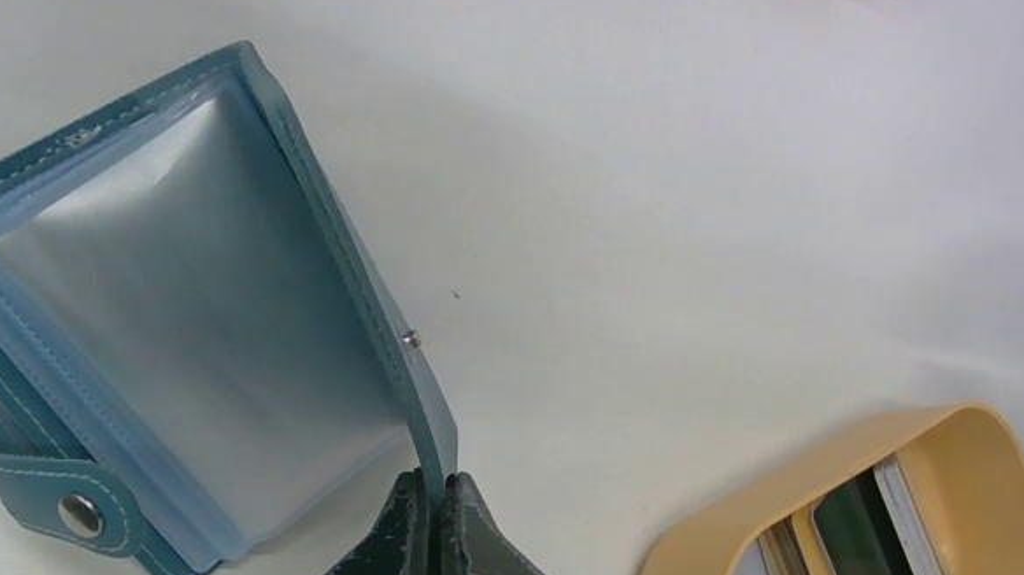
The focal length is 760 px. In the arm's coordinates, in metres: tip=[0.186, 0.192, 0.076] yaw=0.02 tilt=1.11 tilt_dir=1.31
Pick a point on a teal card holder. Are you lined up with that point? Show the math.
Teal card holder: pixel (135, 274)
Where the gripper would land, going straight down: (319, 494)
Gap right in the image ≈ -0.055 m
Gap up in the image ≈ 0.040 m
Image right, in the arm's axes = (cos(yaw), sin(yaw)) = (cos(0.02), sin(0.02)) = (1.000, 0.020)
Image up, in the arm's axes = (-sin(yaw), cos(yaw)) = (-0.020, 1.000)
Move = gap right × image right + gap up × image up = -0.055 × (1.000, 0.020) + 0.040 × (-0.020, 1.000) = (-0.056, 0.039) m
New position = tip + move = (0.186, 0.192) + (-0.056, 0.039) = (0.130, 0.231) m
Length of the move = √((-0.056)² + 0.039²) = 0.068 m
Lined up (within 0.02 m)? 0.068 ≥ 0.02, so no
